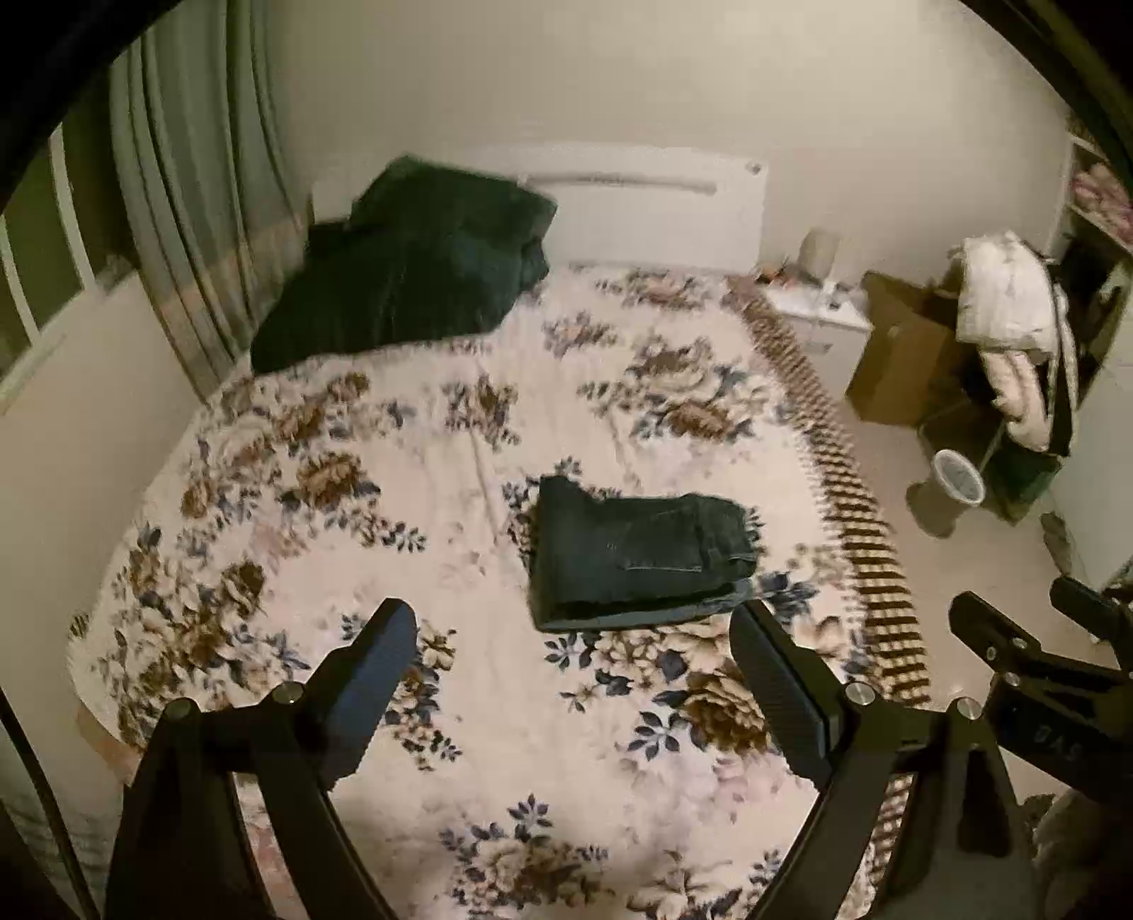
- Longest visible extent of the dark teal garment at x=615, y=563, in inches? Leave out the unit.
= 11.8
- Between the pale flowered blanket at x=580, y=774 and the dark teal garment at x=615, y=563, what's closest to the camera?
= pale flowered blanket
